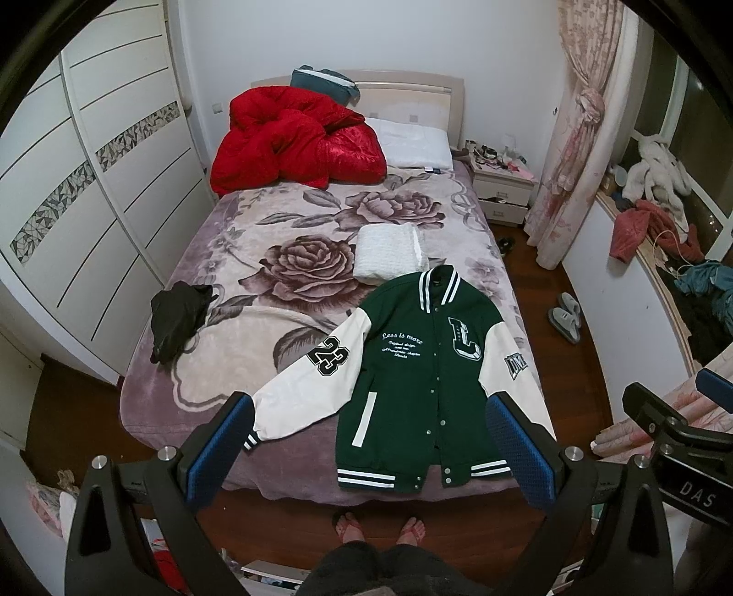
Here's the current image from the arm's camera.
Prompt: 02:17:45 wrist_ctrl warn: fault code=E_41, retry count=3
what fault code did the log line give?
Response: the fault code was E_41.

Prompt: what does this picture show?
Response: it shows a bedroom seen from above the foot of a bed, with a varsity-style jacket laid out on a floral blanket and two dark gripper arms at the bottom.

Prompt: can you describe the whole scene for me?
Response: a bed with a floral blanket fills the middle of a bedroom, with a jacket spread out near the foot and a bunched-up red quilt by the headboard. there's a white sliding-door wardrobe on the left, and a nightstand, pink curtains and a window ledge piled with clothes on the right. someone's feet and two gripper arms with blue pads show at the bottom.

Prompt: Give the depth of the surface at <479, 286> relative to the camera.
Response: 0.94 m

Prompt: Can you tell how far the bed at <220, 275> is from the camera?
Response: 0.98 m

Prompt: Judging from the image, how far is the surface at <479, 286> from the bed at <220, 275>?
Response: 0.97 m

